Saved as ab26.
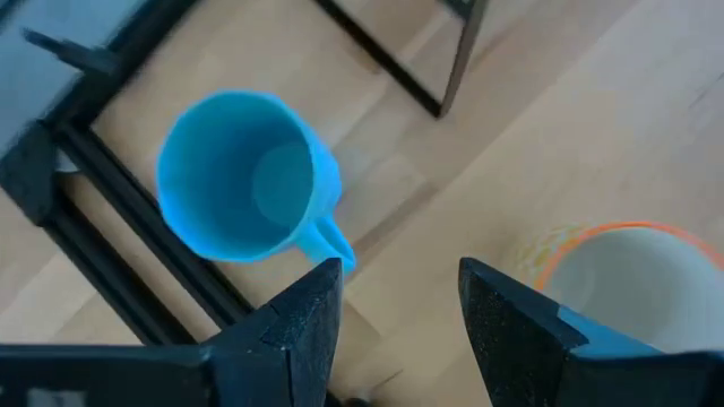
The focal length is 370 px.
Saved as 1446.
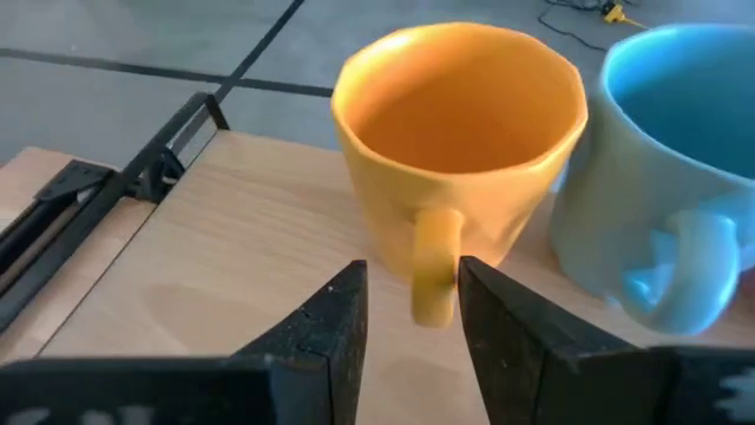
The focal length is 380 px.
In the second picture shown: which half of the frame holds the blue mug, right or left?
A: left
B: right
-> B
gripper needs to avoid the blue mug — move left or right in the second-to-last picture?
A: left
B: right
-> B
